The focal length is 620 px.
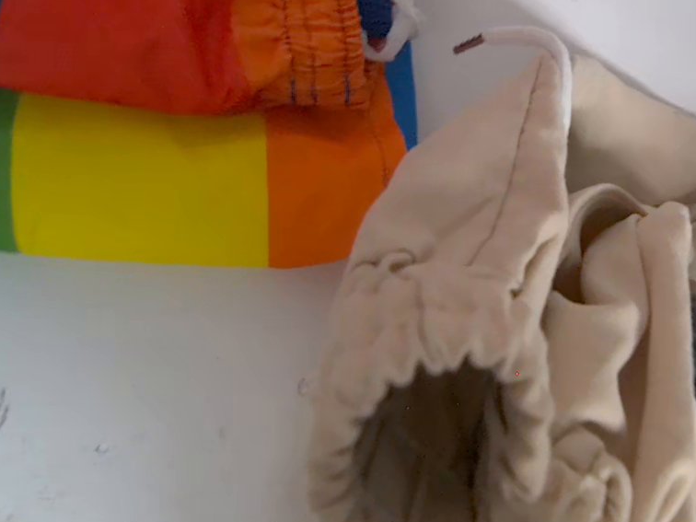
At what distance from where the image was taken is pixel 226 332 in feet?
0.82

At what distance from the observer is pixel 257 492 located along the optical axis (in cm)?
24.5

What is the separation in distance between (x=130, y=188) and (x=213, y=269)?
0.144 feet

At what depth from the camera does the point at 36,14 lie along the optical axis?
20.8cm

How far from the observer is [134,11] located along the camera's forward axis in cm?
21.0

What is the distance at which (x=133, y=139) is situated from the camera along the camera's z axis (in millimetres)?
220

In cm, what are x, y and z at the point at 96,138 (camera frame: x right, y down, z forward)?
(-7.2, -3.6, 21.8)

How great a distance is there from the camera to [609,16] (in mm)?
306

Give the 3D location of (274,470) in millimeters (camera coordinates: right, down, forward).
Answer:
(-23, 71, 247)

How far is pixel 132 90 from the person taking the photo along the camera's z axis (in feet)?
0.70

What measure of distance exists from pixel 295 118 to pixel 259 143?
1.7cm

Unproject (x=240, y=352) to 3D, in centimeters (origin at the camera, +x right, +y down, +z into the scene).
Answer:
(-3.5, 3.0, 25.0)

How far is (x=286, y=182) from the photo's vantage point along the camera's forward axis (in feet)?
0.74

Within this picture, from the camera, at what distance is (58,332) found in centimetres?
24.0
